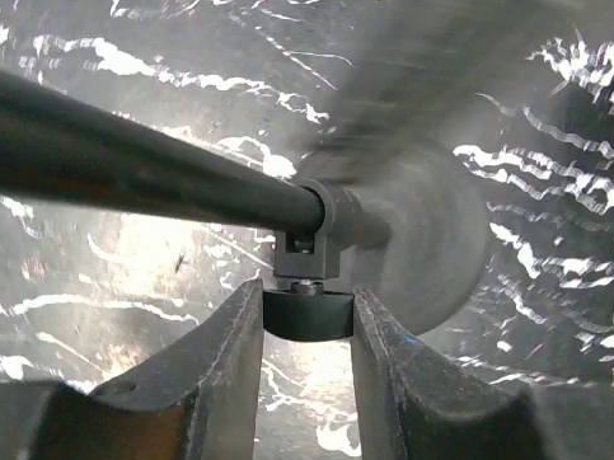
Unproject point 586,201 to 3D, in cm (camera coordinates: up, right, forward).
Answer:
(2.1, 20.3, 35.6)

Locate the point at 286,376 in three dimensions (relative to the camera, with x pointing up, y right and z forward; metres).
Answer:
(-0.081, -0.011, 0.273)

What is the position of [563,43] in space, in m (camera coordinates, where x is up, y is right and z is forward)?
(0.146, 0.201, 0.386)

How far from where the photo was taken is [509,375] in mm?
309

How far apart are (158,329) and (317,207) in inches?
6.57

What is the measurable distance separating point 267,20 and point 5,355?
24.2 centimetres

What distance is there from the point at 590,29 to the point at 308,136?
0.266m

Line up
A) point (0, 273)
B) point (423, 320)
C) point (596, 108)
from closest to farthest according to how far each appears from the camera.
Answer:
point (0, 273), point (423, 320), point (596, 108)

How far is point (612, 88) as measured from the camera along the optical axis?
1.274ft

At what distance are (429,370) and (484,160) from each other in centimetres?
28.5

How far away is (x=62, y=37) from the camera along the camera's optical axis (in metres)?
0.282

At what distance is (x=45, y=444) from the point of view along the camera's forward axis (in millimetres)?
32

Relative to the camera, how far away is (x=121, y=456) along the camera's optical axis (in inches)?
1.74

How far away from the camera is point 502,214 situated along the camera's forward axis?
334mm

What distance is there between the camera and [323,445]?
0.270 meters

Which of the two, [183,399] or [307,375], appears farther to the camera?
[307,375]

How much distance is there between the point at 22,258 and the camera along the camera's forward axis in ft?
0.825

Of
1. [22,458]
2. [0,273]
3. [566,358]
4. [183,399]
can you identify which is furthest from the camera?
[566,358]

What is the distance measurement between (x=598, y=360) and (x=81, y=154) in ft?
1.200

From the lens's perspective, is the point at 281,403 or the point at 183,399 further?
the point at 281,403

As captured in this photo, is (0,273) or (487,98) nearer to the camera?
(0,273)

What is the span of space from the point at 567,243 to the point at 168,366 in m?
0.331

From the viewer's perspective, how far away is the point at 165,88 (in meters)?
0.291
